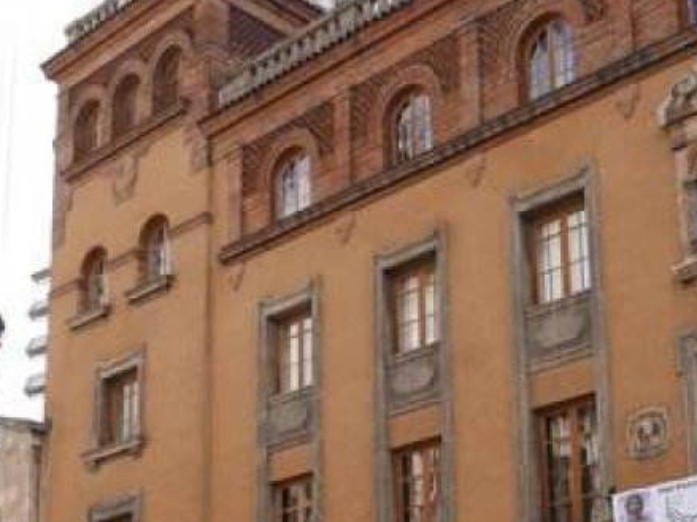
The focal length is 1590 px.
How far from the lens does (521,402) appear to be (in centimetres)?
2266

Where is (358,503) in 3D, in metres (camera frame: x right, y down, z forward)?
(0.15, 3.81, 24.67)

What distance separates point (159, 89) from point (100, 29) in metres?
2.31

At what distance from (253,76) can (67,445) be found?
8044 mm

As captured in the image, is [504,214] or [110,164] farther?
[110,164]

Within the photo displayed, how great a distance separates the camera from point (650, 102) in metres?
22.3

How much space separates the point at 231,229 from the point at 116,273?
3.40m

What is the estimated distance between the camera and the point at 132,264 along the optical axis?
30821 millimetres

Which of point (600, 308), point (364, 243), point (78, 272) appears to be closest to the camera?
point (600, 308)

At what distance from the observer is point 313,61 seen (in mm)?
27925

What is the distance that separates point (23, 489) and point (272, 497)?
7203mm

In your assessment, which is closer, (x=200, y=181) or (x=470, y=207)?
(x=470, y=207)

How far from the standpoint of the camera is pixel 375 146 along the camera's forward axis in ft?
87.3

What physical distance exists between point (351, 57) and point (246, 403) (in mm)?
6192

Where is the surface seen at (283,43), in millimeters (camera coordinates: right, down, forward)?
(-1176, -3890, 28752)

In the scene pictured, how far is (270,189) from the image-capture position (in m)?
28.6

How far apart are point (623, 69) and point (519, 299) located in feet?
11.7

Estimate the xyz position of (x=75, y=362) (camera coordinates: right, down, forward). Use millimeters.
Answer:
(-5425, 2014, 31286)

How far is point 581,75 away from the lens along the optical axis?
23.3 meters

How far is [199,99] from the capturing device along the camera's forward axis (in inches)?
1192

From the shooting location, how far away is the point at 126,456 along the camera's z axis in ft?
96.1

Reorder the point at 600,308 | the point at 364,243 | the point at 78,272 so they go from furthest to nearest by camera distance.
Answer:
the point at 78,272, the point at 364,243, the point at 600,308

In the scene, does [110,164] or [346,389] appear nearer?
[346,389]
